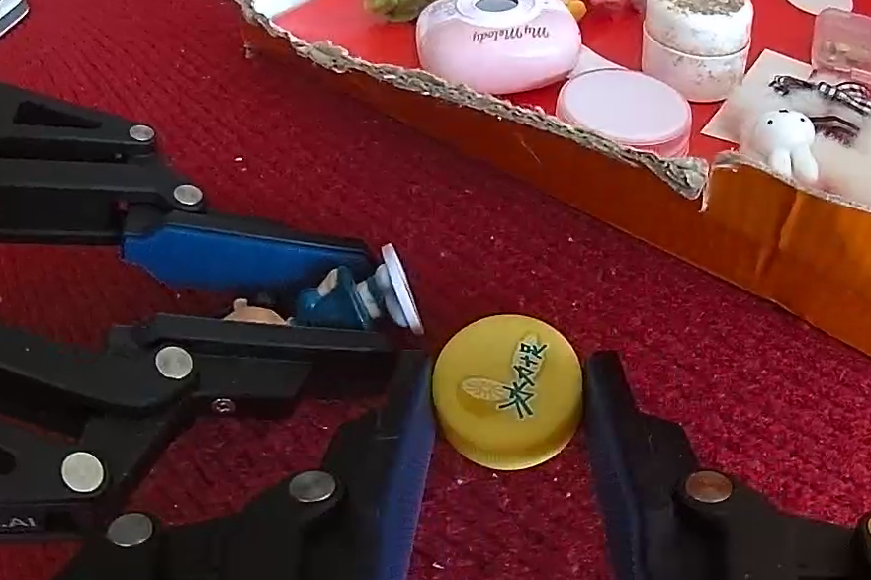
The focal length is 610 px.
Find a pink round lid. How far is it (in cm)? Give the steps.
Pixel: (627, 108)
Edges: (564, 86), (690, 128)
Span in the image = sqrt((690 - 564)^2 + (128 - 86)^2) = 133 px
True span ≈ 3.8 cm
Distance from the camera = focal length * true span / span in the image = 610 * 3.8 / 133 = 17.4 cm
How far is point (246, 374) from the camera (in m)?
0.103
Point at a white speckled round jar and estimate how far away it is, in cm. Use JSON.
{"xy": [698, 19], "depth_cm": 16.8}
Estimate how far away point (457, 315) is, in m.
0.145
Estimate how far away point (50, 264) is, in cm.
16.5
